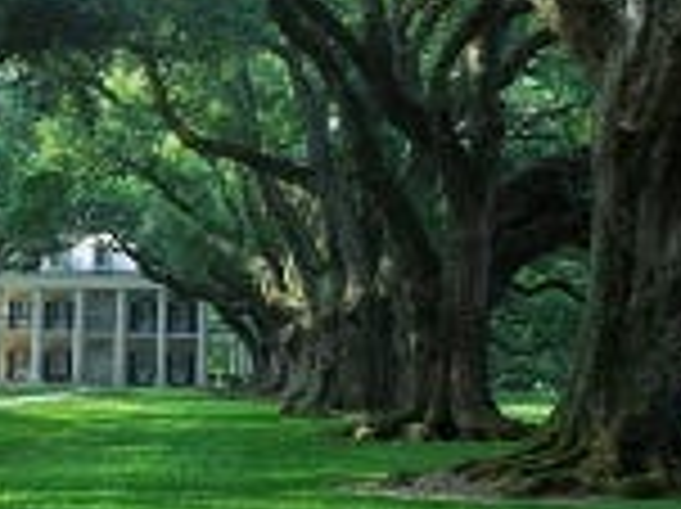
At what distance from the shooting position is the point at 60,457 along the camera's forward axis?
24120 mm

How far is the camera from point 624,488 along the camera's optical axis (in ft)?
57.0

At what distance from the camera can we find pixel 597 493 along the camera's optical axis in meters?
17.3

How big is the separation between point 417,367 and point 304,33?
5970mm

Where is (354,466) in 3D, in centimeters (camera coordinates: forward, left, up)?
(2208, -13, -223)

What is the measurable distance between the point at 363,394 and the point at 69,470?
18.7 m

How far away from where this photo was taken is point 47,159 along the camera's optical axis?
44588 mm

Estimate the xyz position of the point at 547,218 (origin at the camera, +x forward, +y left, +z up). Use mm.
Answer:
(28276, -2778, 490)

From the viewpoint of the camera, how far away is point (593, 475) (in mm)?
17536

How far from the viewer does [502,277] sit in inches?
1159

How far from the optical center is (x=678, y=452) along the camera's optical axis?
59.7 feet

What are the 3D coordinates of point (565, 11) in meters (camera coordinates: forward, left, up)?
(17.80, -1.91, 2.07)

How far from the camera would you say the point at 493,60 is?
28.1m

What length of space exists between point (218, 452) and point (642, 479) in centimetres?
817

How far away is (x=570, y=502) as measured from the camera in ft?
53.8
